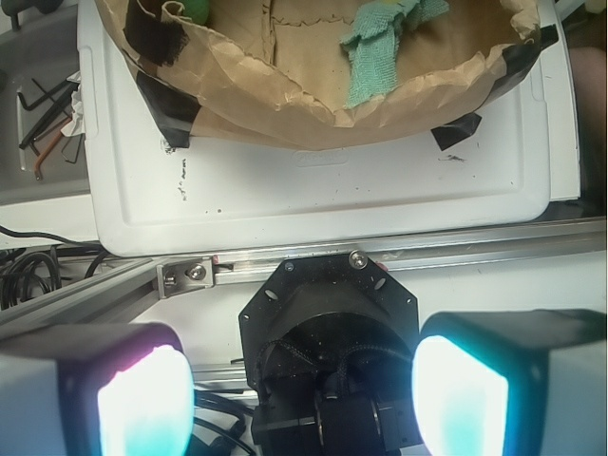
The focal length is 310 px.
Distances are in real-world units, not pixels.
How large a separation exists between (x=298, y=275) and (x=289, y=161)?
10.7cm

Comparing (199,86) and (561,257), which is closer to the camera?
(199,86)

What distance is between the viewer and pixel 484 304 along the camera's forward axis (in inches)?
12.05

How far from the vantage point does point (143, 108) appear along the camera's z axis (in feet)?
0.986

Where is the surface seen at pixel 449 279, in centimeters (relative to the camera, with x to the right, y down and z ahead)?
(15.9, 4.7, 30.5)

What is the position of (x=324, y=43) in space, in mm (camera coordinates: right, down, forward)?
(33, -176, 285)

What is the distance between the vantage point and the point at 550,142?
296 millimetres

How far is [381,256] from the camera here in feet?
0.986

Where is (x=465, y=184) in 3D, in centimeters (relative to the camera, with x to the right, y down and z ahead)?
(17.3, -4.6, 30.0)

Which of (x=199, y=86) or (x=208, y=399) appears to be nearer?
(x=199, y=86)

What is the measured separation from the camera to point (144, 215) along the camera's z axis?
306 millimetres

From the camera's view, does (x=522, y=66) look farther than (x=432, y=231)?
No

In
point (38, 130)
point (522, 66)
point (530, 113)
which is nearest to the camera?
point (522, 66)

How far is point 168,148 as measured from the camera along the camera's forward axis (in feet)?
0.983

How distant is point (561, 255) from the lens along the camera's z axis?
30.4cm

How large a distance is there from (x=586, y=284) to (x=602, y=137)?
163 millimetres

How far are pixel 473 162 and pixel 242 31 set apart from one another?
254mm

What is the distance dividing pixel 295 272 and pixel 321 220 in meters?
0.057

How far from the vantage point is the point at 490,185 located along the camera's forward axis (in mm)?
300

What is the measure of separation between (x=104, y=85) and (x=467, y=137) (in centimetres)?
35.9

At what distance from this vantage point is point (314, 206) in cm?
29.9

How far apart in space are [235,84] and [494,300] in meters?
0.314

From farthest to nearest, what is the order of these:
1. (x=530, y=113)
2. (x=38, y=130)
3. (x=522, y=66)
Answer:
(x=38, y=130), (x=530, y=113), (x=522, y=66)
